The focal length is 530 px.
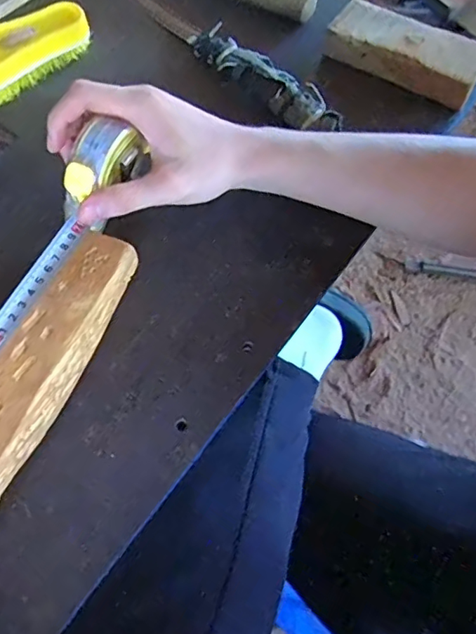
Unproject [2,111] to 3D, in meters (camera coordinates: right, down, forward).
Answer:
(-0.213, -0.185, 0.462)

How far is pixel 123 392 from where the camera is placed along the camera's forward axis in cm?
35.8

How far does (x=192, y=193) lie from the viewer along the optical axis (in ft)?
1.170

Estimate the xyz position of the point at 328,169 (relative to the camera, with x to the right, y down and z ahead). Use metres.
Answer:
(0.063, -0.104, 0.372)

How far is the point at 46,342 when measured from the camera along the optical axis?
1.058ft

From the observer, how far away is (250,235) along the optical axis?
40.0 centimetres

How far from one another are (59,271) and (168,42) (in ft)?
0.930

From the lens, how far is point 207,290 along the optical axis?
0.389 meters

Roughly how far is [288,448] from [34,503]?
238 millimetres

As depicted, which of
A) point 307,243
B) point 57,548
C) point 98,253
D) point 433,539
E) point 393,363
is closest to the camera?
point 57,548

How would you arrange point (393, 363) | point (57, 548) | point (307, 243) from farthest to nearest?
point (393, 363)
point (307, 243)
point (57, 548)

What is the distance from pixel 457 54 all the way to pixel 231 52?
196 millimetres

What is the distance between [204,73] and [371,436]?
38.6cm

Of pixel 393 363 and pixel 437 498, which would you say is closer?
pixel 437 498

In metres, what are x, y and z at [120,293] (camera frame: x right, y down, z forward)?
(-0.082, -0.016, 0.368)

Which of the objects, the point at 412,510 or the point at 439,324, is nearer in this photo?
the point at 412,510

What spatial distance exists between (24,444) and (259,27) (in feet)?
1.495

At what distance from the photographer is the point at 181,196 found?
0.353m

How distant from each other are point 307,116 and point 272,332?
0.188 m

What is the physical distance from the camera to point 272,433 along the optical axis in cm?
48.2

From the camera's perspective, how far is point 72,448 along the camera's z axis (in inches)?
13.43

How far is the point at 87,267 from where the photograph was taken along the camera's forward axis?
350mm

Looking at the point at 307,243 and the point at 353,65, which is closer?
the point at 307,243
